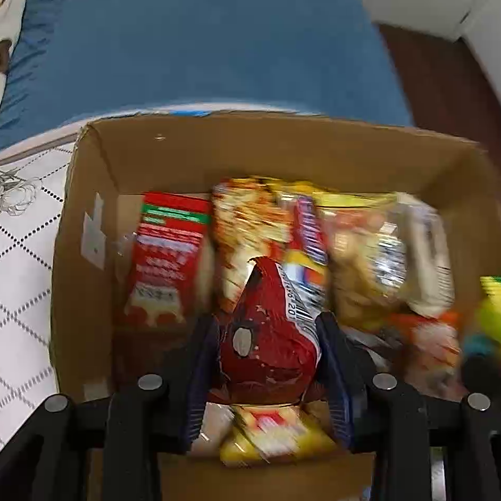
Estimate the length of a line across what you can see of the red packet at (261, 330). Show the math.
True size ~ 3.0 cm
Edge pixels: (225, 327), (317, 337)
Size in the image = sqrt((317 - 225)**2 + (337 - 327)**2) = 93 px
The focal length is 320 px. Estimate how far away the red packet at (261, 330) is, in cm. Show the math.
Distance from the camera = focal length * true size / size in the image = 320 * 3.0 / 93 = 10.3 cm
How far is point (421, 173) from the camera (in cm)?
28.7
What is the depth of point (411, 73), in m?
1.40
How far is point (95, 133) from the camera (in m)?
0.18
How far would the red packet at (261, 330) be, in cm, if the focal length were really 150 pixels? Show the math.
Distance from the camera = focal length * true size / size in the image = 150 * 3.0 / 93 = 4.8 cm
